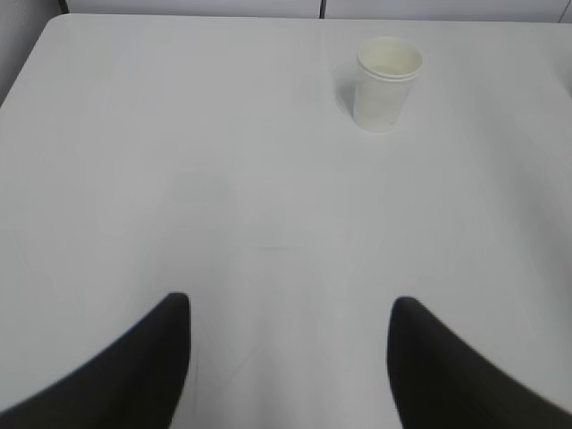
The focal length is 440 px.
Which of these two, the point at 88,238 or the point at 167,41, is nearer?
the point at 88,238

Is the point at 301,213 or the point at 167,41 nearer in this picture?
the point at 301,213

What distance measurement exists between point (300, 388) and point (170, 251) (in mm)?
171

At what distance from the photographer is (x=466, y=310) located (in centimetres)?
38.4

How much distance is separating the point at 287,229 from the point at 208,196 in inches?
3.59

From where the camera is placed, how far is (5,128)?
1.663ft

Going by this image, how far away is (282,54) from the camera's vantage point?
2.047 ft

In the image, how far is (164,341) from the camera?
0.095m

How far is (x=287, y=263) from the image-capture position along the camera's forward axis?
41.0 cm

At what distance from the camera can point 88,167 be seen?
474mm

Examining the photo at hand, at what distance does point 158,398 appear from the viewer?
9.2cm

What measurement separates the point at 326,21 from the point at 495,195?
1.260 feet

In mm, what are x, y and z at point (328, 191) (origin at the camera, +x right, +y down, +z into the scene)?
(42, -11, 466)

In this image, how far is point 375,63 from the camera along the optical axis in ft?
1.611

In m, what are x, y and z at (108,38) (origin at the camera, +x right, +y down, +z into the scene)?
(-0.258, -0.234, 0.633)

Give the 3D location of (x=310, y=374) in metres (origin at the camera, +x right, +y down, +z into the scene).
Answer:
(0.017, 0.136, 0.347)

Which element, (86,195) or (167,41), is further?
(167,41)

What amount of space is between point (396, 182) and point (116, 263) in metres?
0.295

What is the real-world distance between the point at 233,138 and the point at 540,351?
366 mm

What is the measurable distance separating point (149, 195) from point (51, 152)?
0.429 feet

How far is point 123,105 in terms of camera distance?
21.27 inches
